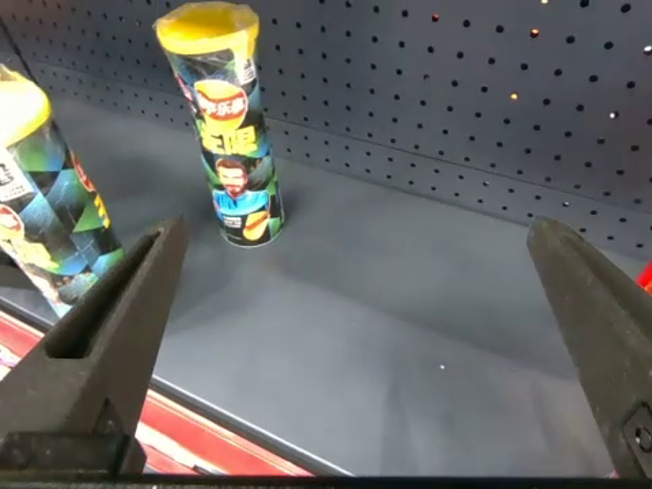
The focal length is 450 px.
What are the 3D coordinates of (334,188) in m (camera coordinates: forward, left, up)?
(0.497, -0.009, 0.062)

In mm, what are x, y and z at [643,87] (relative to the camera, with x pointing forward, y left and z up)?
(327, -230, 114)

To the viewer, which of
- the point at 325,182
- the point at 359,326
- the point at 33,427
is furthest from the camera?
the point at 325,182

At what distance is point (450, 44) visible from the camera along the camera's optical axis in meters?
0.365

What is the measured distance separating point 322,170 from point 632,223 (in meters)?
0.308

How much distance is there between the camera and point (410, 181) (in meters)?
0.479

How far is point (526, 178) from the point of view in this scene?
0.419 meters

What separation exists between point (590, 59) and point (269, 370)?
0.336 meters

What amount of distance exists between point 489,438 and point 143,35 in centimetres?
53.0

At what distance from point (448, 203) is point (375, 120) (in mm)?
117

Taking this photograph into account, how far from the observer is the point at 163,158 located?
0.546m

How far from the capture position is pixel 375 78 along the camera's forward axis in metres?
0.415

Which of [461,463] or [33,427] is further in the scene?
[461,463]

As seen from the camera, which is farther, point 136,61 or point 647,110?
point 136,61

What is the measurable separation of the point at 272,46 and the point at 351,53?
85 mm

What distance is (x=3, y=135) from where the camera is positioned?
21.6 cm

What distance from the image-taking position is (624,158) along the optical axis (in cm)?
36.7

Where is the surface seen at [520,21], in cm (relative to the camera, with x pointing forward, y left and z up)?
(33.2, -14.4, 16.5)

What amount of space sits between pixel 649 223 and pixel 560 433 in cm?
20.9

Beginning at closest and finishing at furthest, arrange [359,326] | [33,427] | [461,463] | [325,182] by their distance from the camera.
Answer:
[33,427]
[461,463]
[359,326]
[325,182]

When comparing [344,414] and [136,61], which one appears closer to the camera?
[344,414]

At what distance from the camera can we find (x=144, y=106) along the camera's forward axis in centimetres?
58.8

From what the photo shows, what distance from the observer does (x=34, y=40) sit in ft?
1.953
